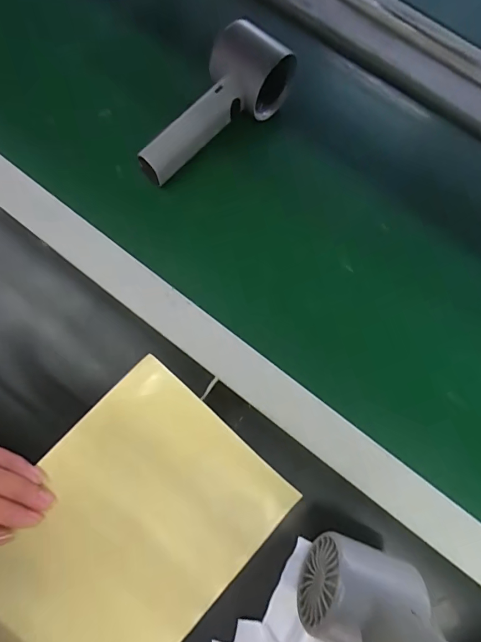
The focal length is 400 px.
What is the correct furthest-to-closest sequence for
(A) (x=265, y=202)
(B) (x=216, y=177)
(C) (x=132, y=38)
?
1. (C) (x=132, y=38)
2. (A) (x=265, y=202)
3. (B) (x=216, y=177)

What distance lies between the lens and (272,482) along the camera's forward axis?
285 millimetres

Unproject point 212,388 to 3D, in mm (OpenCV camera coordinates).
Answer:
(-21, 50, 296)

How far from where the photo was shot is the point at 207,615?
0.868 feet

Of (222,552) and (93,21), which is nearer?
(222,552)

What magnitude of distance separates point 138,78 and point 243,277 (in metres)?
0.351

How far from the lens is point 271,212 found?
17.77 inches

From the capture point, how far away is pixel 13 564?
0.268 metres

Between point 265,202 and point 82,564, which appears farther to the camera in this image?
point 265,202

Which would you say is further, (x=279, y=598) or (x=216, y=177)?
(x=216, y=177)

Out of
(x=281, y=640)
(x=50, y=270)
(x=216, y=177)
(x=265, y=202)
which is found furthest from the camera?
(x=265, y=202)

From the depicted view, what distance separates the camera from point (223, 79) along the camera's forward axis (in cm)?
33.5

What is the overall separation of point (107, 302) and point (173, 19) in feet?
1.334

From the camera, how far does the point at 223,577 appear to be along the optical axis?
27.1 cm

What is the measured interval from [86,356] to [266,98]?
0.878 feet

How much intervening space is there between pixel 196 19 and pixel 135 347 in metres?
0.454

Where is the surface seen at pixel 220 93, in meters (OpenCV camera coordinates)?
(-0.017, -0.185, 0.327)

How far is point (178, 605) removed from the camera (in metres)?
0.266

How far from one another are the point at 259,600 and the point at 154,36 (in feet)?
2.020

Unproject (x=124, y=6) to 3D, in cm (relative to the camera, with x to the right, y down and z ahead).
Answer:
(-12.3, -33.5, 42.8)

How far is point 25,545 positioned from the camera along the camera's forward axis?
27.1 cm

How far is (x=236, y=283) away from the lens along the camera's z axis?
55.5 centimetres

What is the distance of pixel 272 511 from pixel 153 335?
15.2cm
